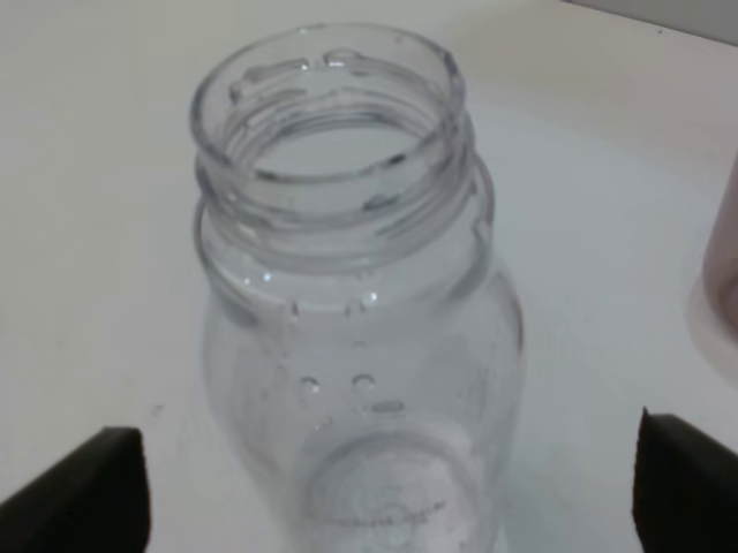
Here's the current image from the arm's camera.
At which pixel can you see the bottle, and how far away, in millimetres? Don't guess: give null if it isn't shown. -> (356, 311), 283 millimeters
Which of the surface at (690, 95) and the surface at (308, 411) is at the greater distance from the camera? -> the surface at (690, 95)
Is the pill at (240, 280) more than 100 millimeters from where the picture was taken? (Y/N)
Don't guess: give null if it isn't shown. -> null
